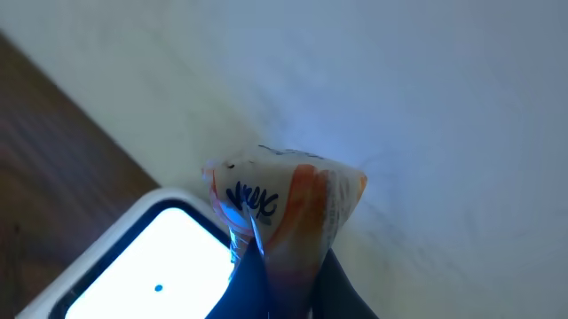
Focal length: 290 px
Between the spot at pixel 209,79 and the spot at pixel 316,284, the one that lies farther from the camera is the spot at pixel 209,79.
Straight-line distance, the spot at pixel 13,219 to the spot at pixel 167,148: 108 mm.
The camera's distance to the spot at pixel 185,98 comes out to 204 mm.
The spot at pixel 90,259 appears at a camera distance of 136 mm.
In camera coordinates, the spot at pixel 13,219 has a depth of 191 mm.
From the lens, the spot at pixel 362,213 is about 191 mm away.
